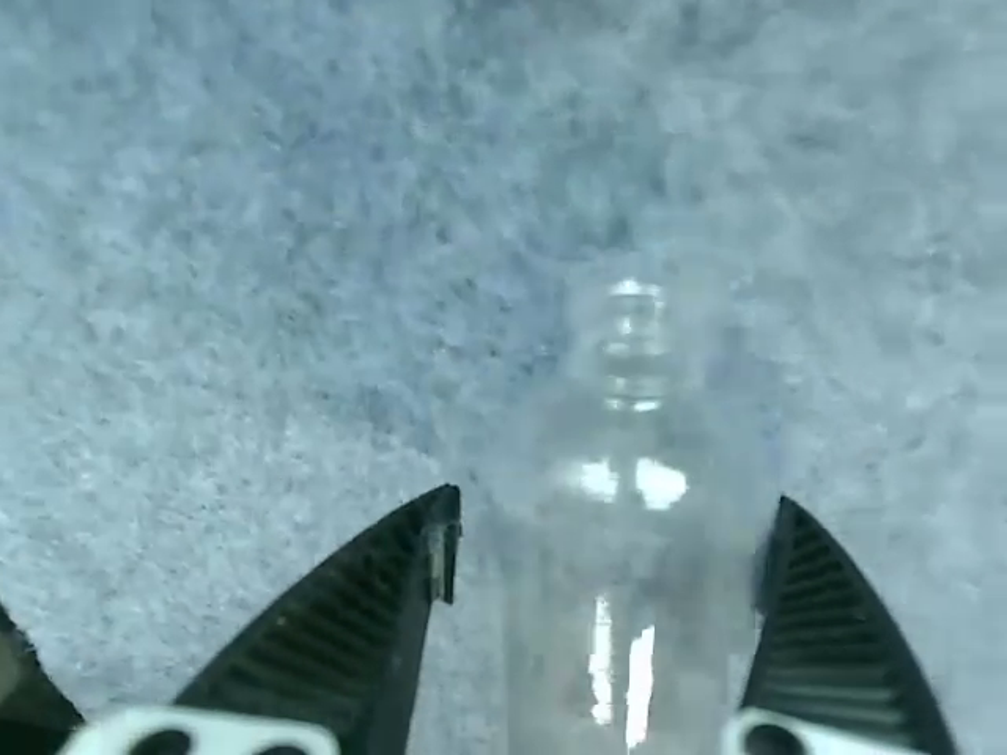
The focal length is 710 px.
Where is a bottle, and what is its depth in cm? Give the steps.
Pixel: (631, 541)
Opposite edges: (502, 515), (745, 515)
Apparent span = 745 − 502 = 243 px
Actual span ≈ 4.5 cm
Distance = focal length × actual span / apparent span = 710 × 4.5 / 243 = 13.1 cm
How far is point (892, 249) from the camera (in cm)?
10.6
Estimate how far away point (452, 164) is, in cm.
11.3
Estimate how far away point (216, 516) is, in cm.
15.3
